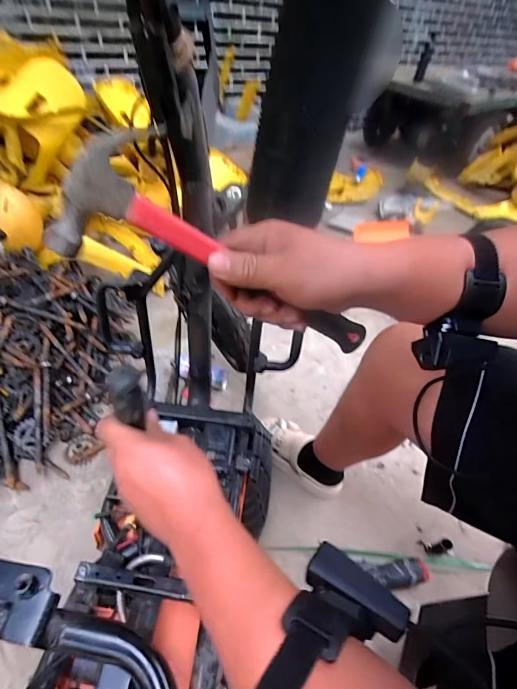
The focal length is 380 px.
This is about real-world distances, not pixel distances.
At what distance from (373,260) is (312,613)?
0.830ft

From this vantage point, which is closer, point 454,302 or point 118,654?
point 118,654

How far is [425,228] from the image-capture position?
2507 millimetres

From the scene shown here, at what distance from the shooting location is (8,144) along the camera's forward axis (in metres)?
1.71

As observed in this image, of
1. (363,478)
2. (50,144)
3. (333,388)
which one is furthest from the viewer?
(50,144)

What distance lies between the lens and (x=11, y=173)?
1742mm

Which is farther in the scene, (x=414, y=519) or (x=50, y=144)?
(x=50, y=144)

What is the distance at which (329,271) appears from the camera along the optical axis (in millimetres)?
295

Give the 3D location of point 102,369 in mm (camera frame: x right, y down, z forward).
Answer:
(-452, 78, 1040)

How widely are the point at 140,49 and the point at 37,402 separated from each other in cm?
83.7

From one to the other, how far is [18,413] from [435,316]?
3.116 ft

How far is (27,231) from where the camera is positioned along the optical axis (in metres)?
1.30

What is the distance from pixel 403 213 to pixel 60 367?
2.40 m

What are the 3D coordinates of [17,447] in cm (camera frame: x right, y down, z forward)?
(-58.8, 25.3, 84.3)

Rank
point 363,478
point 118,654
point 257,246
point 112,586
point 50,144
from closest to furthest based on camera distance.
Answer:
1. point 118,654
2. point 257,246
3. point 112,586
4. point 363,478
5. point 50,144

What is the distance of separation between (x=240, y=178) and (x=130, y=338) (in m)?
1.33

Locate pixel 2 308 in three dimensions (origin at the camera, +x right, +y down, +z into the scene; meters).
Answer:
(-0.718, -0.096, 1.003)

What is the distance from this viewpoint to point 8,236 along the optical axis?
4.148ft

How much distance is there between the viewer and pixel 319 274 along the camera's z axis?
0.29m

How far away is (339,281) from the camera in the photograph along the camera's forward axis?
300mm

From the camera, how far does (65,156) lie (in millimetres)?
1865

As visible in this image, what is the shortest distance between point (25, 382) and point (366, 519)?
0.92m
